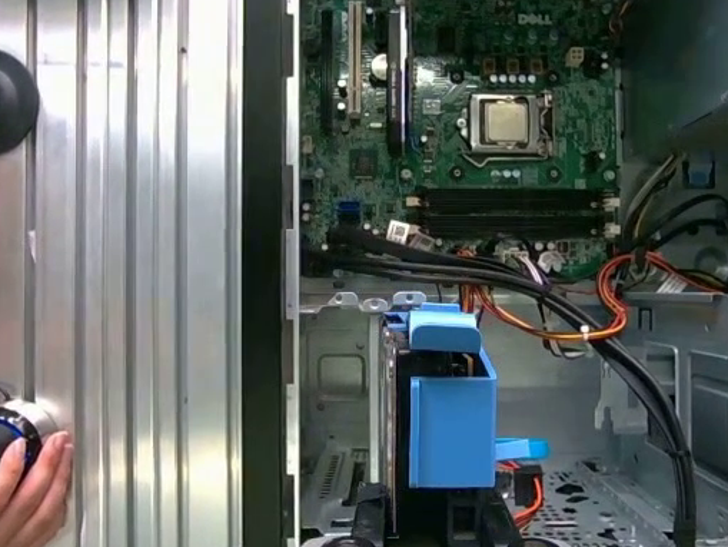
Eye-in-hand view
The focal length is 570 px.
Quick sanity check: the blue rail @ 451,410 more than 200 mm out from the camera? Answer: No
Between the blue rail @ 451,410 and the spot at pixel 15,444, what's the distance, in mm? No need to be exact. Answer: 406
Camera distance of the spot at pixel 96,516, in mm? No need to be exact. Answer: 452
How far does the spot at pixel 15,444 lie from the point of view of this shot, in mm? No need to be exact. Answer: 417
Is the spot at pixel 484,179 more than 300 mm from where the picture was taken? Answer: Yes
